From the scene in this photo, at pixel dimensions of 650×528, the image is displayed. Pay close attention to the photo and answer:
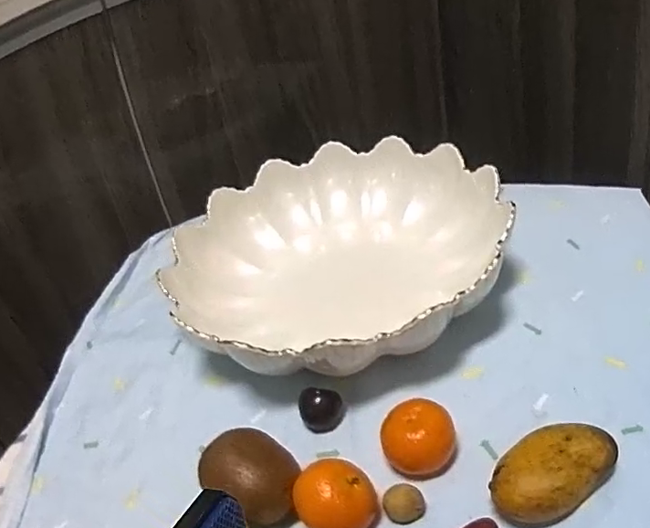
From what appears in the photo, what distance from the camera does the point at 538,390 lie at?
340 mm

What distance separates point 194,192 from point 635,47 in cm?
54.9

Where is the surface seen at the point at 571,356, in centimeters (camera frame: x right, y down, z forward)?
(16.7, 6.3, 35.4)

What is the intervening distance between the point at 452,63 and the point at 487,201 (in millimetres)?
414

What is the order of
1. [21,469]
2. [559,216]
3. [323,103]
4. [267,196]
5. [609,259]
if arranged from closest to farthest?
[21,469]
[609,259]
[559,216]
[267,196]
[323,103]

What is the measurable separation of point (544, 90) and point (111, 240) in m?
0.570

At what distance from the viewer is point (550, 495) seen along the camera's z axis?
247mm

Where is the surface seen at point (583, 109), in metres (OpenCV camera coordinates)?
(0.281, -0.183, 0.571)

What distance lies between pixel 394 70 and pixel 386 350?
21.27 inches

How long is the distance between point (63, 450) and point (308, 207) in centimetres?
31.3

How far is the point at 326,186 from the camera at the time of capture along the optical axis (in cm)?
54.8

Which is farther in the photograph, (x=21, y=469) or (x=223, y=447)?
(x=21, y=469)

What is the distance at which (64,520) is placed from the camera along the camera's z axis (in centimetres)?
34.0

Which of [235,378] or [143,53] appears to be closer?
[235,378]

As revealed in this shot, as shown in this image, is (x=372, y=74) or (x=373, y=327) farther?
(x=372, y=74)

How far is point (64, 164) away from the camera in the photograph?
0.634 metres

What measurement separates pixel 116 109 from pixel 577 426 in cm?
60.1

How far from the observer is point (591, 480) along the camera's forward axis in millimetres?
253

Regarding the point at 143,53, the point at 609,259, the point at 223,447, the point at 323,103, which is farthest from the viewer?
the point at 323,103

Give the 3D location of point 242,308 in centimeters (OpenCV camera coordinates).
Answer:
(-7.0, 3.6, 47.2)

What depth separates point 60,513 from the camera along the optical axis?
1.131 ft

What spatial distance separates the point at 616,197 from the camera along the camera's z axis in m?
0.498

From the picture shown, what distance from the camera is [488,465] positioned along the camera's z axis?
1.000 ft
